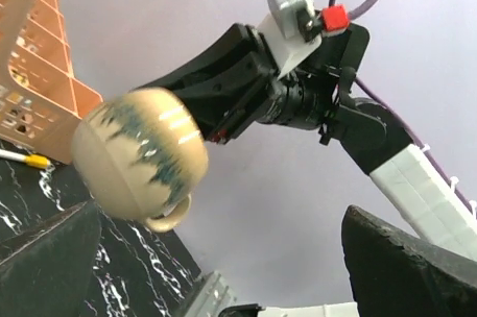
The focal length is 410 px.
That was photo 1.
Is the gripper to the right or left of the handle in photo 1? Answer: right
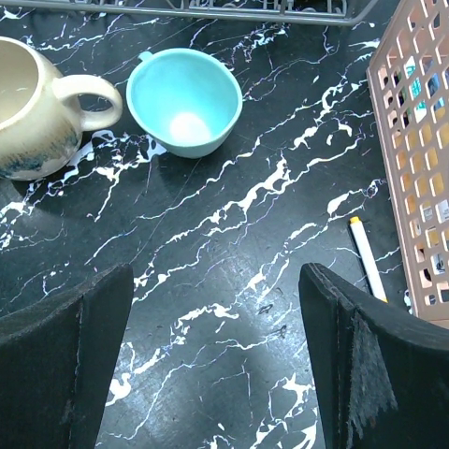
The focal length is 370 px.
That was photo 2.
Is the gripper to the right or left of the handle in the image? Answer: right
